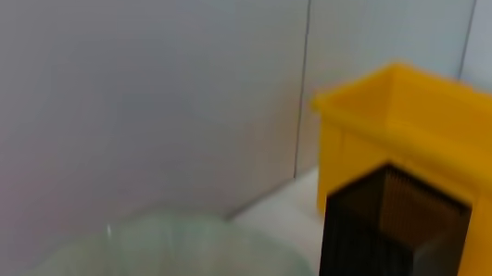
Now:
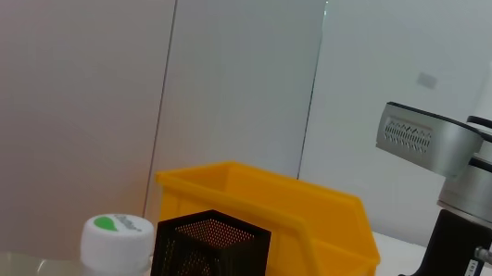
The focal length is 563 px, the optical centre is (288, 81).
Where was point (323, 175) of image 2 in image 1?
out of view
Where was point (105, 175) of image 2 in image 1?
[253, 103]
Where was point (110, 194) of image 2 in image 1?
[261, 122]
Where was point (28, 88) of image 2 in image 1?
[150, 27]
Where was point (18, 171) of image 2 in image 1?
[154, 124]
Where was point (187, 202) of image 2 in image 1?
[352, 138]
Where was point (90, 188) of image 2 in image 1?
[238, 121]
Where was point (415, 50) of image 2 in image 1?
out of view
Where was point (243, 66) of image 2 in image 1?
out of view
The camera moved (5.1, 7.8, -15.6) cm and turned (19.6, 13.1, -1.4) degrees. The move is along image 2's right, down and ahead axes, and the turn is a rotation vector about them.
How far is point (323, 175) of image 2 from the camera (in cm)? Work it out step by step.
Same point in image 1: out of view, so can't triangulate
Depth by eye ≈ 99.1 cm
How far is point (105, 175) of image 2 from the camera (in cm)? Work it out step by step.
Same point in image 1: (253, 103)
Lens distortion: small
With the camera's turn undone = (253, 103) rotated by (-19.6, -13.1, 1.4) degrees = (107, 310)
Disparity in y = 310 - 175 = 135 px
Pixels from centre = 310 - 81 = 229 px
Depth = (focal length · move down - pixels from centre · move ahead) / disparity = (563 · 7.8 - 229 · (-15.6)) / 135 = (4391.4 - (-3572.4)) / 135 = 7963.8 / 135 = 59.0 cm
